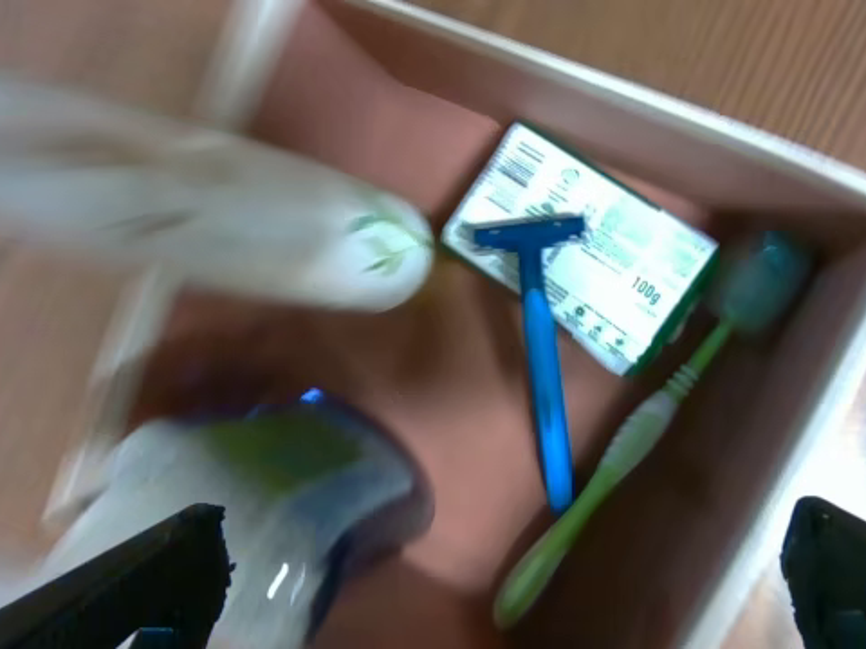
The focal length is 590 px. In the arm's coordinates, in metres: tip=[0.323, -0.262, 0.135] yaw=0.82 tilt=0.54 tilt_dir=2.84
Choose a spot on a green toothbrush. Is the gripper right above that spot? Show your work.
Green toothbrush: pixel (767, 271)
Spot straight below the gripper: (581, 419)
Offset right in the picture ≈ 0.068 m
Offset up in the picture ≈ 0.056 m
Picture right, in the arm's axes = (cos(yaw), sin(yaw)) = (cos(0.82), sin(0.82)) = (0.682, 0.731)
Picture up, in the arm's axes = (-sin(yaw), cos(yaw)) = (-0.731, 0.682)
Move = offset right × picture right + offset up × picture up = 0.068 × (0.682, 0.731) + 0.056 × (-0.731, 0.682) = (0.005, 0.088) m
New position = tip + move = (0.323, -0.262) + (0.005, 0.088) = (0.328, -0.174) m
Distance to move = √(0.005² + 0.088²) = 0.088 m
Lined up (within 0.02 m)? 0.088 ≥ 0.02, so no
